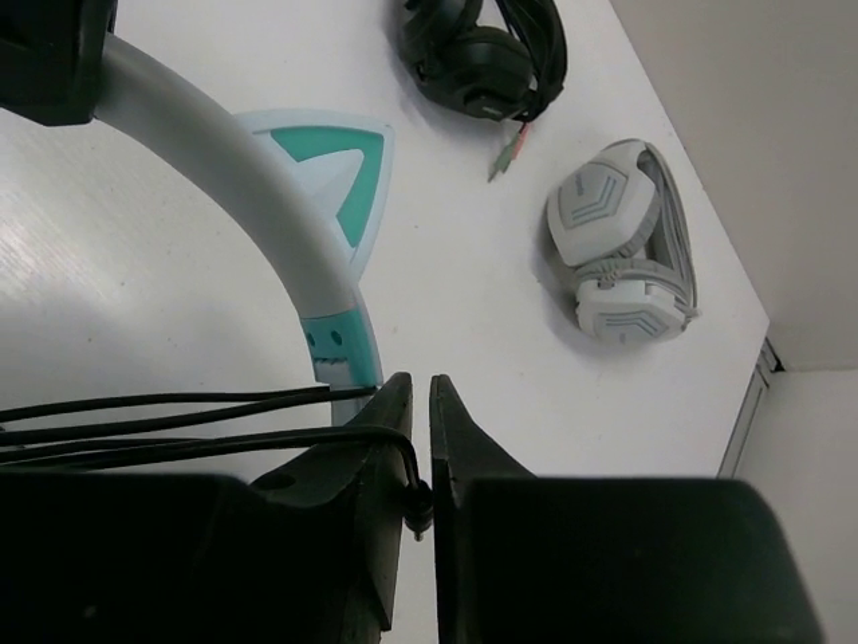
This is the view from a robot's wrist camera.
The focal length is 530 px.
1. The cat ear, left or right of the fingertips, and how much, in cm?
Maybe 2.3 centimetres to the left.
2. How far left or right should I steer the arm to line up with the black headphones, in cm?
Roughly 3.0 centimetres to the right for the black headphones.
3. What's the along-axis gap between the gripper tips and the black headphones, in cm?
About 29.8 centimetres.
